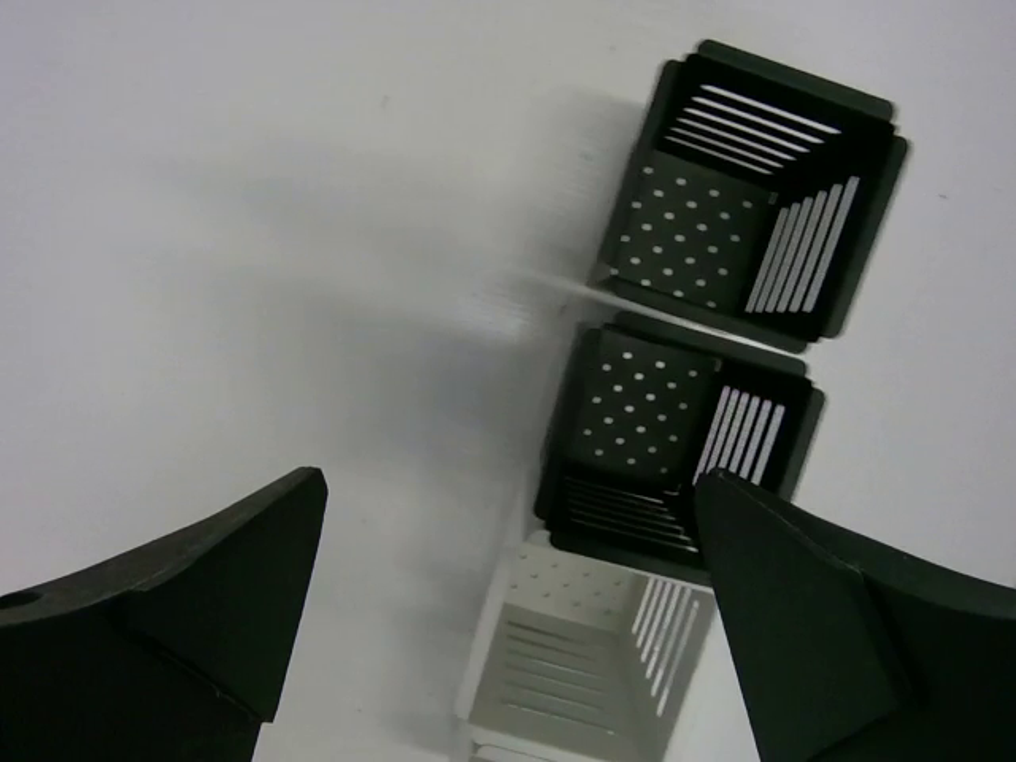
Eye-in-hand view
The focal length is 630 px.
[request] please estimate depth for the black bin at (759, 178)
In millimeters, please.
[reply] 291
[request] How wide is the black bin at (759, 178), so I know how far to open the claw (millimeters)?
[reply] 83
